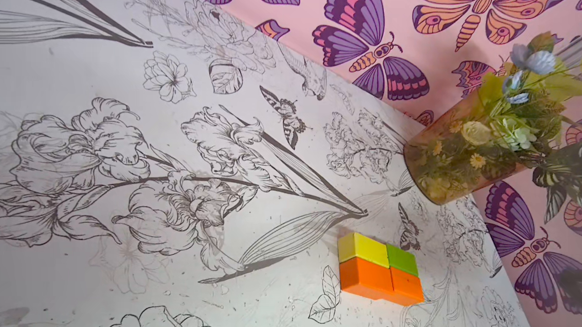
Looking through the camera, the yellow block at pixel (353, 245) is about 364 millimetres away.
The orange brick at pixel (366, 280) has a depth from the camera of 347 millimetres.
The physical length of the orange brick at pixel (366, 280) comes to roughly 66 millimetres.
